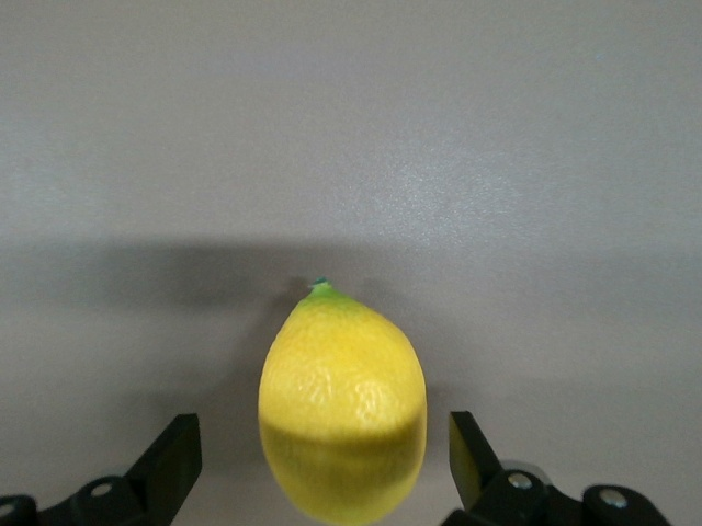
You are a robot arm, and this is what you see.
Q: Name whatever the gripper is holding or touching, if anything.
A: Nothing
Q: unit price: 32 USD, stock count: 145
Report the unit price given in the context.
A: 32 USD
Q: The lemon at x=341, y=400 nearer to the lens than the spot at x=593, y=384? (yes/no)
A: Yes
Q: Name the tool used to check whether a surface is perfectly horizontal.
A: A spirit level
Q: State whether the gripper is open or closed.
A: The gripper is open.
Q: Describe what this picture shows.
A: A yellow lemon with a green tip sits on a plain grey surface between the two black fingers of a gripper.
